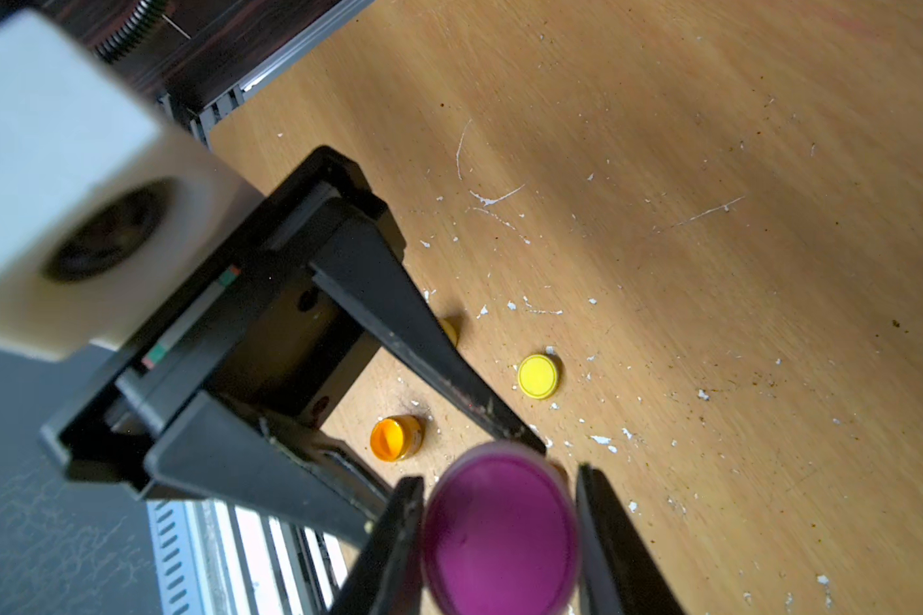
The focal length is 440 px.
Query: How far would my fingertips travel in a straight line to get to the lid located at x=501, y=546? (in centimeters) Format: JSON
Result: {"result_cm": 1.4}
